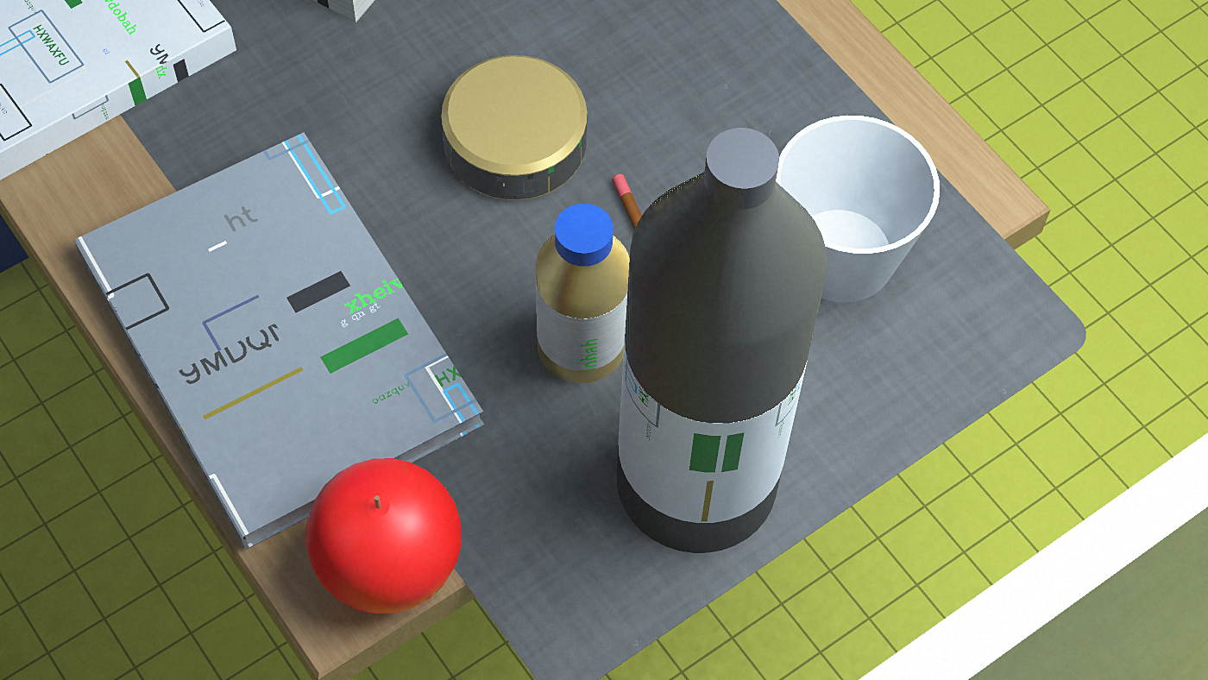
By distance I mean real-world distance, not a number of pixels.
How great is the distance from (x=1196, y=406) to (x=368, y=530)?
1150 mm

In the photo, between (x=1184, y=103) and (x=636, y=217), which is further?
(x=1184, y=103)

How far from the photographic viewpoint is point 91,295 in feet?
3.776

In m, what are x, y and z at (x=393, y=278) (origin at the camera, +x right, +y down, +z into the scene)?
(-0.119, -0.035, 1.140)

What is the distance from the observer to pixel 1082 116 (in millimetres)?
2091

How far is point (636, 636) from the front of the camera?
1.058 metres

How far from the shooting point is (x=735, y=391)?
3.011 feet

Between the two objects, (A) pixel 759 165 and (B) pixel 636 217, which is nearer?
(A) pixel 759 165

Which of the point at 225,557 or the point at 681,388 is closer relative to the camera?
the point at 681,388

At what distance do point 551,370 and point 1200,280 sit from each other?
106.9 cm

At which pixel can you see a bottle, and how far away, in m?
(581, 296), 1.051 m

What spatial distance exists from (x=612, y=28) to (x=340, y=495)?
38.2 cm

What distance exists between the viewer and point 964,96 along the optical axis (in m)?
2.101

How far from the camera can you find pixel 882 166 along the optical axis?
1148mm

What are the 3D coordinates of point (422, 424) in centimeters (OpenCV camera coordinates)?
(-9.9, 4.6, 109.6)

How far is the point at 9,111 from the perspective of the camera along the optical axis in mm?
1181

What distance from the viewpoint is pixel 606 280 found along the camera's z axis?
3.443 ft

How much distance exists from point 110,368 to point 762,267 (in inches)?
17.34
